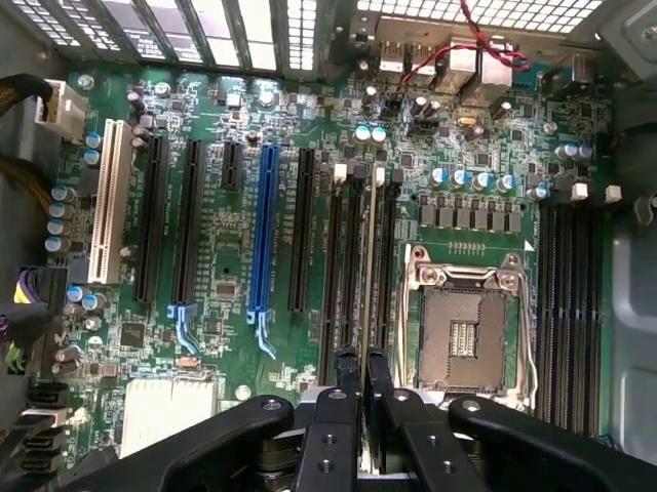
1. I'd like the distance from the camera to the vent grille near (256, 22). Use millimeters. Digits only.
184
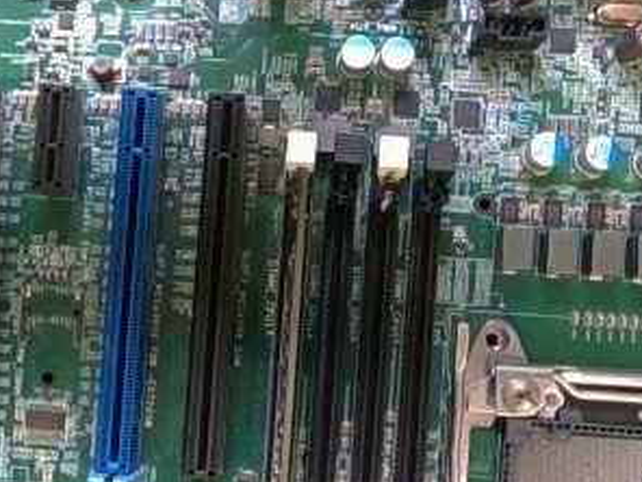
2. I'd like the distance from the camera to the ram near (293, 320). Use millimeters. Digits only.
201
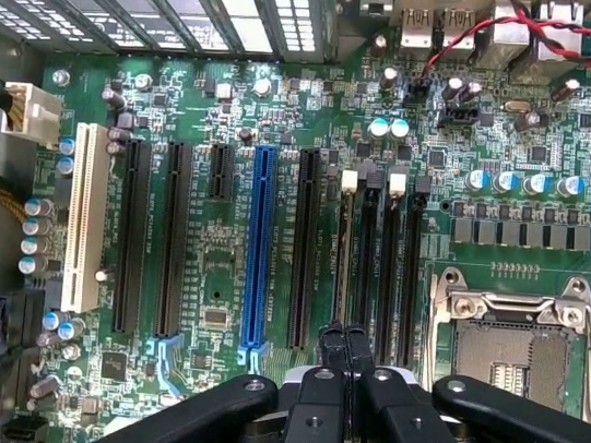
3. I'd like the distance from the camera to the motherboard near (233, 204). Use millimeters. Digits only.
203
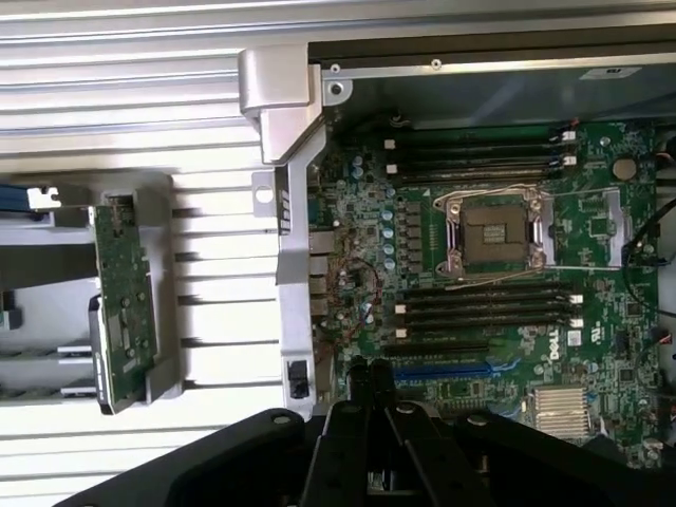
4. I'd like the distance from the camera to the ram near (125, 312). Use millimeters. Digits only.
320
